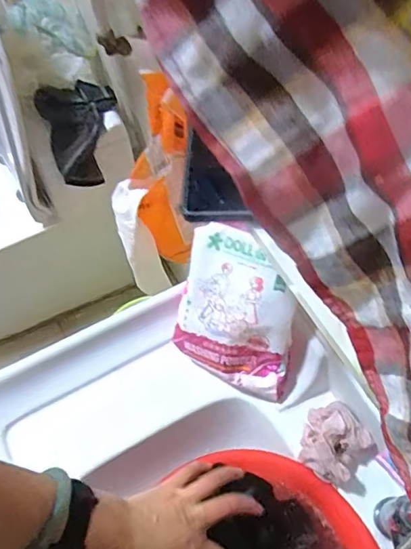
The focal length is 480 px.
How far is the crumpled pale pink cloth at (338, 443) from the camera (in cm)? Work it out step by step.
Edge pixels: (309, 411), (362, 464)
Real span: about 9.5 cm
Span in pixels = sqrt((362 - 309)^2 + (464 - 411)^2) = 75 px
Depth = focal length * real span / span in pixels = 480 * 9.5 / 75 = 60.8 cm
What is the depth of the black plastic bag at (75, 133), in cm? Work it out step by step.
Edge pixels: (77, 79), (77, 187)
Real span: about 22.6 cm
Span in pixels = 187 - 79 = 108 px
Depth = focal length * real span / span in pixels = 480 * 22.6 / 108 = 100.4 cm
